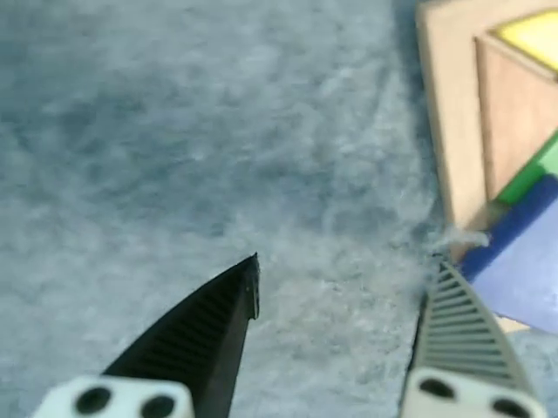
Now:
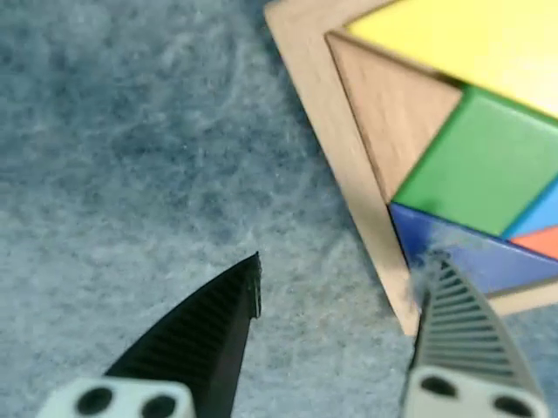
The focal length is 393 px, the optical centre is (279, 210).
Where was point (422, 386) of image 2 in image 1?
on the gripper
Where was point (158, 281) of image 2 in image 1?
[265, 294]
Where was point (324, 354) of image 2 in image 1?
hidden
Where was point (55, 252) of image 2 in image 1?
[171, 268]
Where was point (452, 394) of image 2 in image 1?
on the gripper
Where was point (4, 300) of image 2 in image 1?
[109, 319]
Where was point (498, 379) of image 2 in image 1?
on the gripper
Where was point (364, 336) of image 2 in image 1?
hidden
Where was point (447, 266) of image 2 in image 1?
on the gripper
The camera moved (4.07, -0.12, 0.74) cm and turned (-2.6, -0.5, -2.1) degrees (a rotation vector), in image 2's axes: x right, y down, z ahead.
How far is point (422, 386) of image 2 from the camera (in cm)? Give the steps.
In image 1: it moves with the camera, so can't triangulate
Estimated depth ~ 7.3 cm
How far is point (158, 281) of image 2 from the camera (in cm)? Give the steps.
In image 1: (265, 294)
Lens distortion: small
Without the rotation = (265, 294) rotated by (2.6, 0.5, 2.1) degrees = (266, 275)
Shift in x = 266 - 158 = 108 px
Pixels from centre = 266 - 279 = -13 px
Depth = (focal length * move right - pixels from centre * move ahead) / shift = (393 * 4.07 - (-13) * 0.74) / 108 = (1599.51 - (-9.62)) / 108 = 1609.13 / 108 = 14.9 cm
